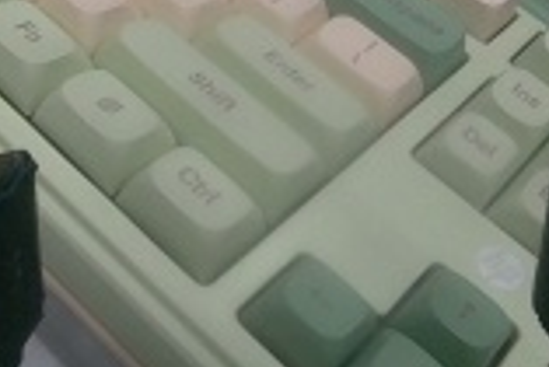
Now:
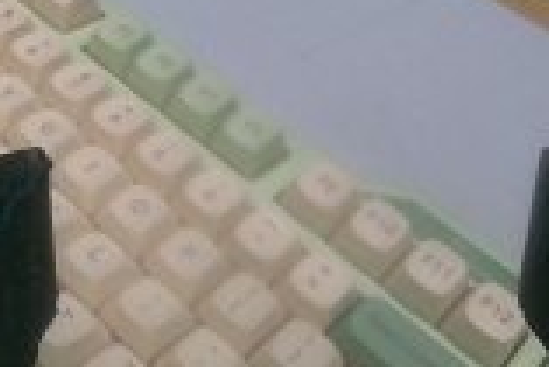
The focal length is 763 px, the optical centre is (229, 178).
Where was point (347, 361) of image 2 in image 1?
[333, 9]
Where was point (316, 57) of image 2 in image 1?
out of view
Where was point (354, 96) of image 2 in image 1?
out of view
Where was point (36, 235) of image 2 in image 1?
on the gripper
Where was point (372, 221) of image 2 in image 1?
out of view
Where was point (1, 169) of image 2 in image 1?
on the gripper
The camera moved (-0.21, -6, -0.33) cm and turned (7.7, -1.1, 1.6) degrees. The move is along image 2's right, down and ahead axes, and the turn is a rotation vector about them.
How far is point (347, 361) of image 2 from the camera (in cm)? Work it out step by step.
Match in image 1: (333, 9)
Lens distortion: small
Corrected for the turn = (333, 9) rotated by (-7.7, 1.1, -1.6) degrees = (342, 111)
Disparity in y = 111 - 361 = -250 px
Pixels from centre = 111 - 178 = -67 px
Depth = (focal length × move down - pixels from centre × move ahead) / disparity = (763 × (-6) - (-67) × (-0.33)) / (-250) = (-4578 - 22.11) / (-250) = -4600.11 / (-250) = 18.4 cm
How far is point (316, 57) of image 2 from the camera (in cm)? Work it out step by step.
Match in image 1: out of view, so can't triangulate
Depth by eye ≈ 33.9 cm
